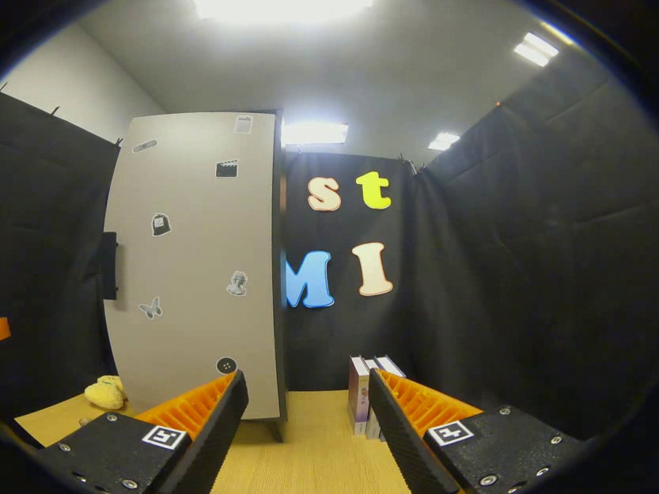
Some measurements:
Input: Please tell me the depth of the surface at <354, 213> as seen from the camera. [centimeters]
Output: Around 134.9 centimeters.
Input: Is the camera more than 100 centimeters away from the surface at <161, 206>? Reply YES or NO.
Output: NO
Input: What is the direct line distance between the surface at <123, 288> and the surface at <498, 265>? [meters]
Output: That's roughly 1.075 meters.
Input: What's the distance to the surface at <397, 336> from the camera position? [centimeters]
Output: The surface at <397, 336> sits about 111.5 centimeters away.
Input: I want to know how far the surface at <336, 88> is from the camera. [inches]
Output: Close to 81.9 inches.
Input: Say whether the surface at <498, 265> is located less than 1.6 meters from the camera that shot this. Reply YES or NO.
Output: YES
